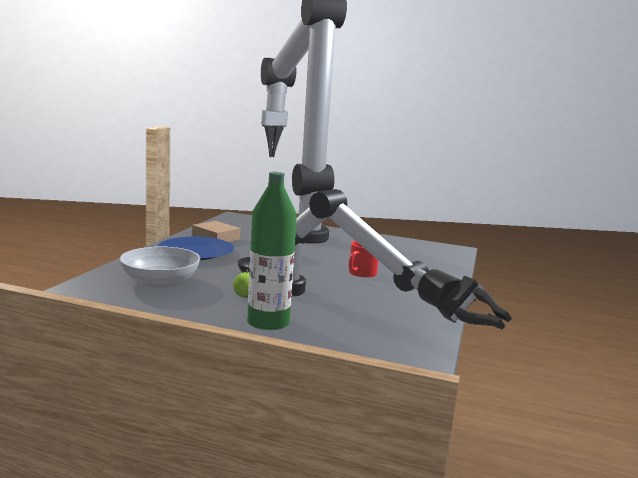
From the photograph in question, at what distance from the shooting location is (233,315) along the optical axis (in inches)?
49.21

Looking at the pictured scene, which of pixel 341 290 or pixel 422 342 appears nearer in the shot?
pixel 422 342

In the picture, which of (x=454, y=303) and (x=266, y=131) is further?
(x=266, y=131)

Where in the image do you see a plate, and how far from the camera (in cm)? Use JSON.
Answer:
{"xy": [200, 246], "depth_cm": 169.8}

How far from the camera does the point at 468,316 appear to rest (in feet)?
3.69

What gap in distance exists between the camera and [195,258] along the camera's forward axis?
143.6 cm

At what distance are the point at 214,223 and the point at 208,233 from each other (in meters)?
0.08

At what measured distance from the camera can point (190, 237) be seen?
1.73 m

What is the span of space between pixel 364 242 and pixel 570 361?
1.70 metres

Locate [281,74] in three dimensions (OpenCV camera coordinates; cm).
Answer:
(-13.0, -57.6, 206.7)

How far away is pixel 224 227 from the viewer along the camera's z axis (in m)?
1.79

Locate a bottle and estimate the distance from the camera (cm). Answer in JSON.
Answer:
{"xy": [271, 257], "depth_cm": 115.1}

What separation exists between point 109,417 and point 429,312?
72.1 centimetres

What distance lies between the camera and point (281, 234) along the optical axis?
3.749ft

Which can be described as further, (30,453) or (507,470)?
(507,470)

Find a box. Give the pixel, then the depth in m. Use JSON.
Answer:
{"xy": [216, 231], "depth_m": 1.743}

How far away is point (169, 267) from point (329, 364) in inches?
30.24

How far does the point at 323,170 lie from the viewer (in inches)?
70.99

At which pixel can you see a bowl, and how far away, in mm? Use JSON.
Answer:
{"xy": [159, 262], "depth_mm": 1468}

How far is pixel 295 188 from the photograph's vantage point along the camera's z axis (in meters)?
1.83

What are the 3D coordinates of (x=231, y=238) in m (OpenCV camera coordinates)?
(-0.262, -0.002, 1.781)
